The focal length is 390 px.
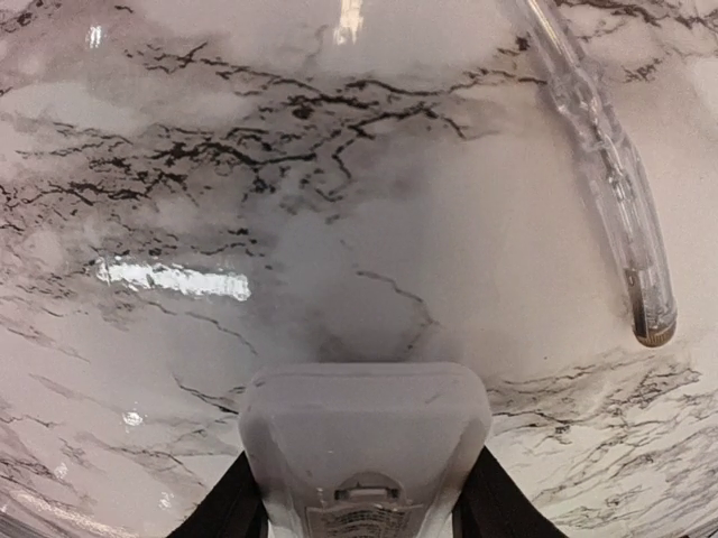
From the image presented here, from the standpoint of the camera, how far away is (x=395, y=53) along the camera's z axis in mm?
63

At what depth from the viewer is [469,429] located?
0.065 meters

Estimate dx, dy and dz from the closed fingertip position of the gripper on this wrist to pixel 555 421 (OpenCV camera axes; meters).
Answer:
(0.064, -0.001, 0.012)

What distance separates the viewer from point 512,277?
8.3 cm

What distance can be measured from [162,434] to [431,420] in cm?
9.1

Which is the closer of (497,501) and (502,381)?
(497,501)

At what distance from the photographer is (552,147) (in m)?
0.070

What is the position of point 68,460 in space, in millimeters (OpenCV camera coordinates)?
(-119, 82, 120)

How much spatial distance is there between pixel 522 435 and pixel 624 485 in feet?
0.321

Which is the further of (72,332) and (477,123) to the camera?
(72,332)

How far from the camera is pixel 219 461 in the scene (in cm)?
11.2

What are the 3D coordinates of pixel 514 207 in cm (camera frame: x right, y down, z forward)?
(3.5, -1.2, 7.6)

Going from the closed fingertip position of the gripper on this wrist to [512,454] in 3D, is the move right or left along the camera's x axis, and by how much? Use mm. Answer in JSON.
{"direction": "right", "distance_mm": 53}

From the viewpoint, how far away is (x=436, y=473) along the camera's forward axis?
68 mm

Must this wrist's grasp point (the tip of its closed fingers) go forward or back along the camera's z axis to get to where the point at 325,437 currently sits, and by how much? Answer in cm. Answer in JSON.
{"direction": "back", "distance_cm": 3.0}

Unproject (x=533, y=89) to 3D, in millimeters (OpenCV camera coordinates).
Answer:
(36, -35, 65)

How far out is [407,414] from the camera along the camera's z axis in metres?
0.063

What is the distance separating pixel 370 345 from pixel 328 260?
2.4 cm

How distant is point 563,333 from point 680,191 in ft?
0.164

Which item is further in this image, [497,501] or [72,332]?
[72,332]

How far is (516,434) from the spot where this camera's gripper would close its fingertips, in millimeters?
53

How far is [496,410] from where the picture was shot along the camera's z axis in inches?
4.02

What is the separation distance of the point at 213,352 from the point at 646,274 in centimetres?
11.3

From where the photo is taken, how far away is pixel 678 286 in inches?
3.36

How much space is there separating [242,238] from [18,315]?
0.083 metres
